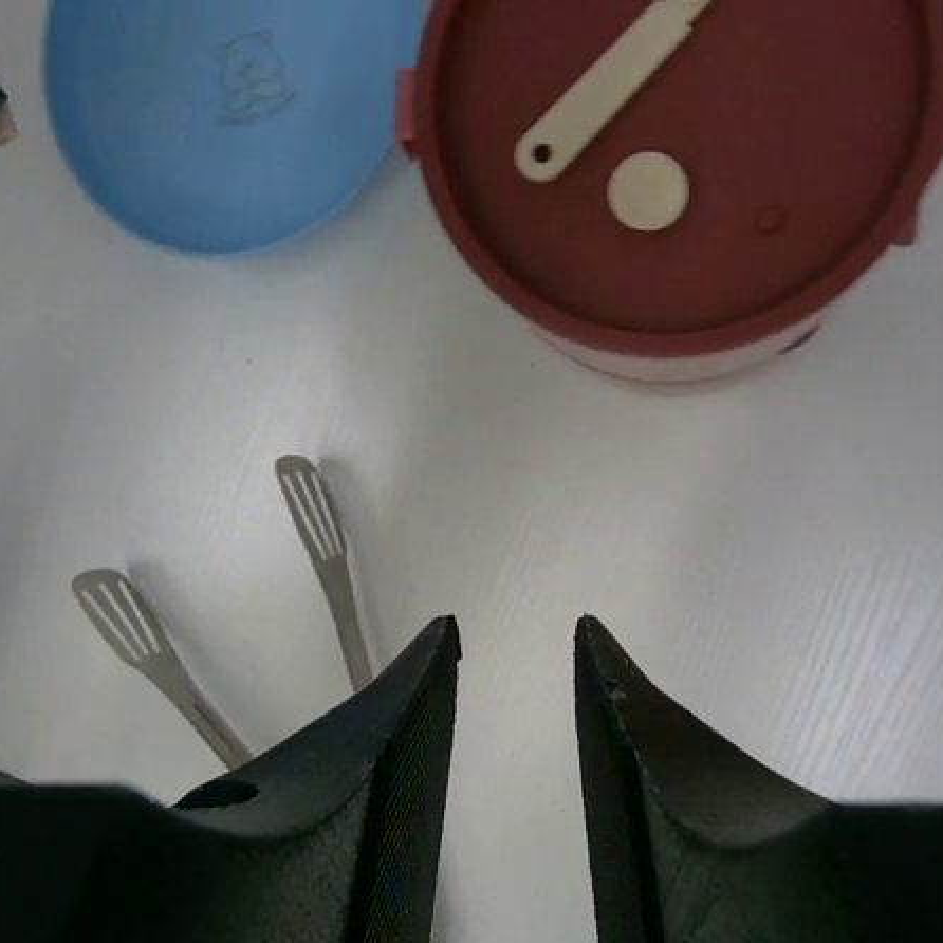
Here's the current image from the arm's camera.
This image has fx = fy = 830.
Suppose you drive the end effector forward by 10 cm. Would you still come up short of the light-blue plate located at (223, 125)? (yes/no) yes
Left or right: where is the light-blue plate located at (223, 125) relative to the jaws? left
